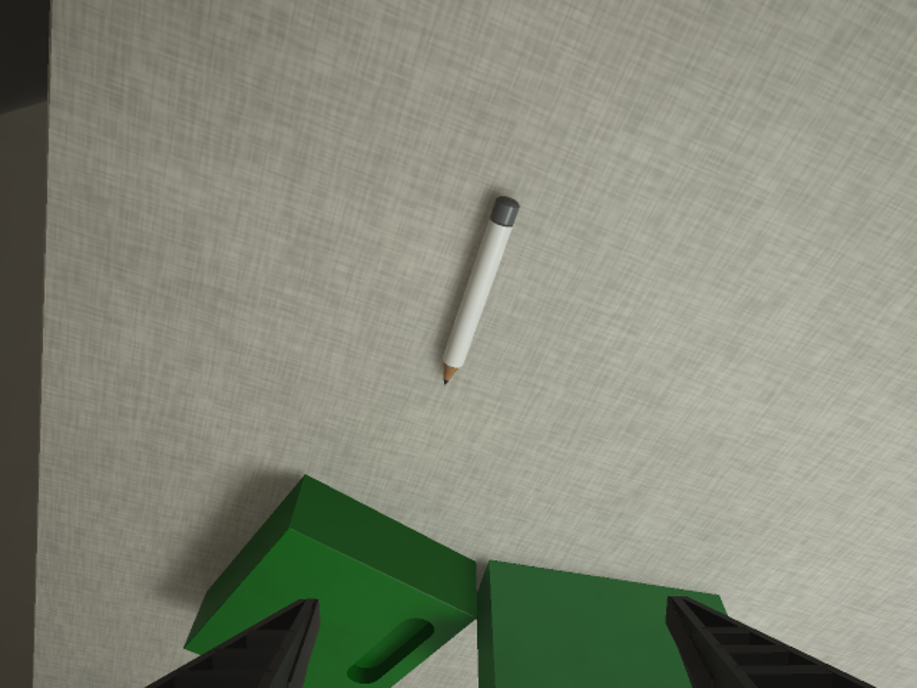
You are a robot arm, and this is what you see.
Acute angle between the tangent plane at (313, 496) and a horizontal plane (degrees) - 90 degrees
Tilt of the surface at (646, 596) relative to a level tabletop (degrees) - 90 degrees
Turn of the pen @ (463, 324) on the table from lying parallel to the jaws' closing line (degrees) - 73 degrees
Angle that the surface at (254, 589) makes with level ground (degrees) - 0 degrees
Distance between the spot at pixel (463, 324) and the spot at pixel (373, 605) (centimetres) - 17.0 centimeters
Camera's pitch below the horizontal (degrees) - 59 degrees
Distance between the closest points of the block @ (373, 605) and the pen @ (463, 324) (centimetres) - 9.7 centimeters
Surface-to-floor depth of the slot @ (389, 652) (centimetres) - 1.0 centimeters
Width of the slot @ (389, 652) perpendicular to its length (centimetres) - 2.1 centimeters
